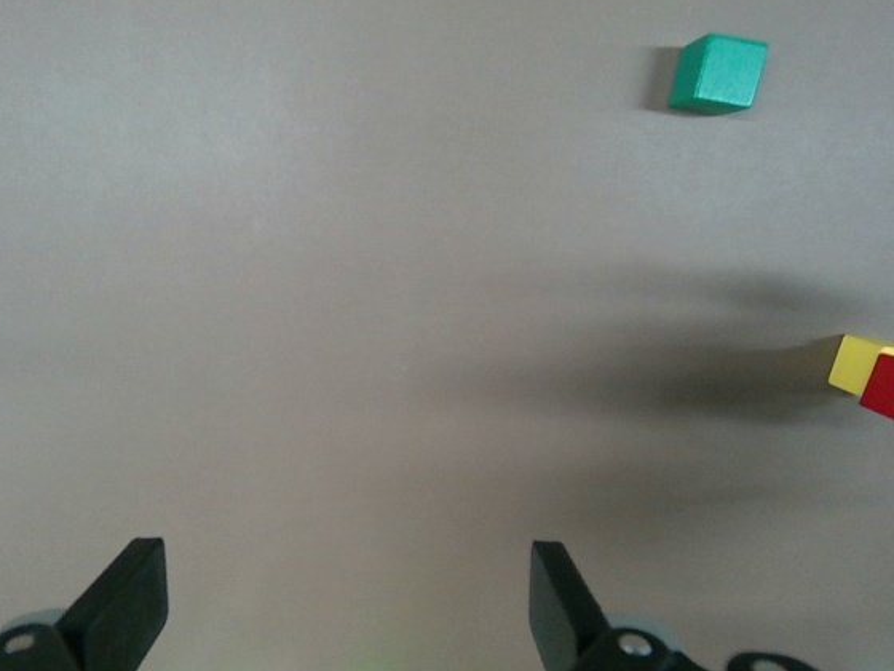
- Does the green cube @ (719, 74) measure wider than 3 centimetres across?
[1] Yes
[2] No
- [1] Yes
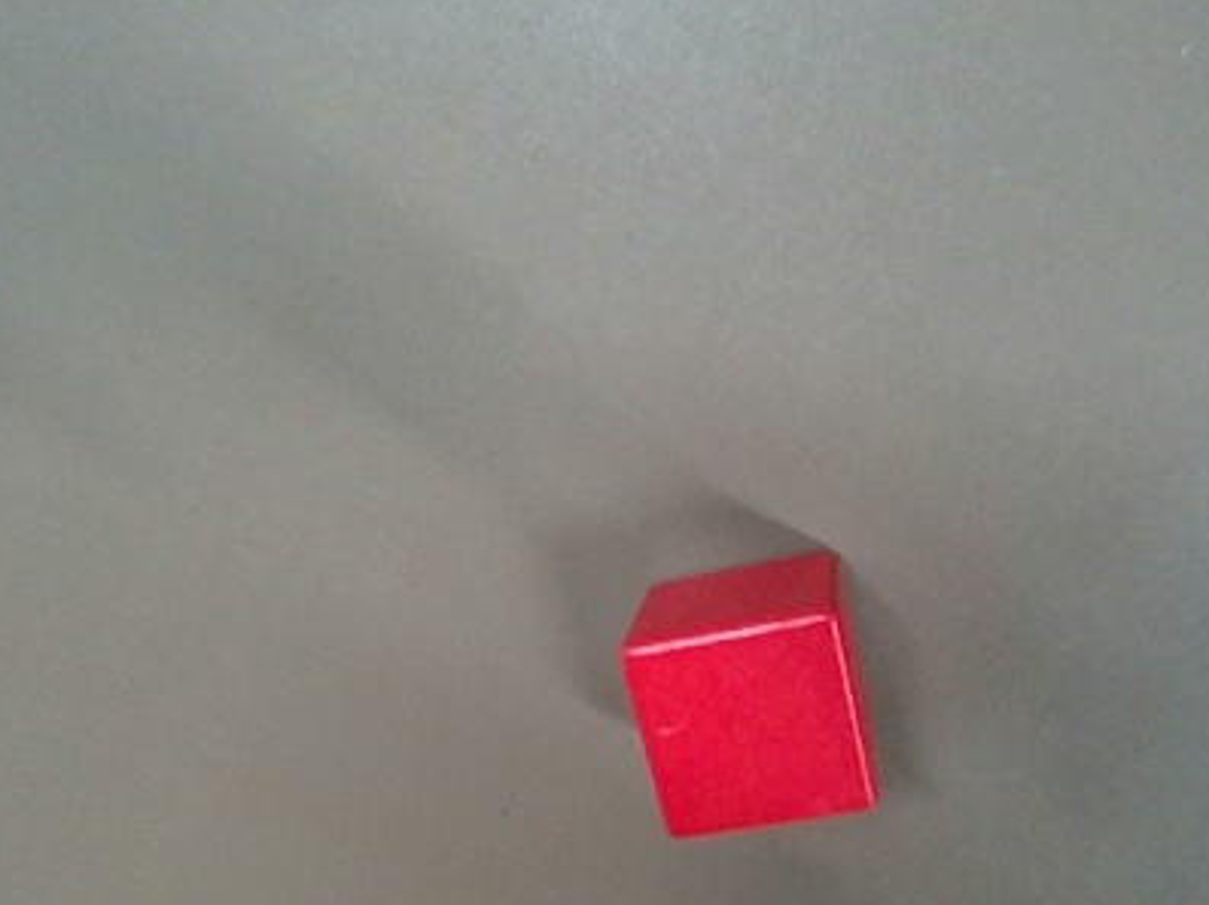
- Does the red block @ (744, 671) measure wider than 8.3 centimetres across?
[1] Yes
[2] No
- [2] No
